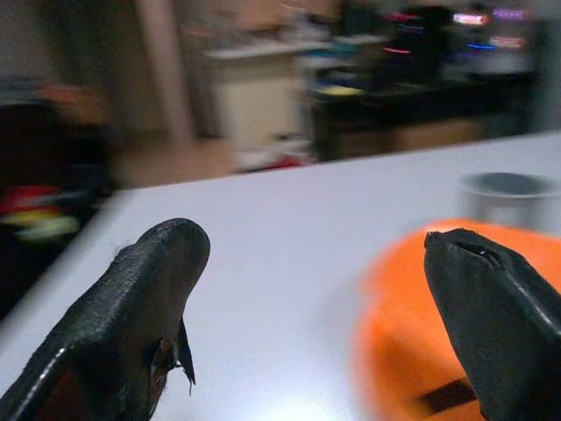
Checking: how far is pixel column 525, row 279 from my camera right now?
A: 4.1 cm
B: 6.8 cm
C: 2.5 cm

B

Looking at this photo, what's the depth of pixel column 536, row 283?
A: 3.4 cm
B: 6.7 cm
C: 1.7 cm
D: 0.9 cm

B

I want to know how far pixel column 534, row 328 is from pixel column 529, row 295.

0.6 cm

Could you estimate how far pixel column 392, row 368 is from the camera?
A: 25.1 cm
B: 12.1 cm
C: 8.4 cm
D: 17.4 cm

A

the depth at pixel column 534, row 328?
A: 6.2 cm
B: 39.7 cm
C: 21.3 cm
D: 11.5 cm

A

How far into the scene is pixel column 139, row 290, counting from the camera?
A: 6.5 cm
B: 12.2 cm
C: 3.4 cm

A

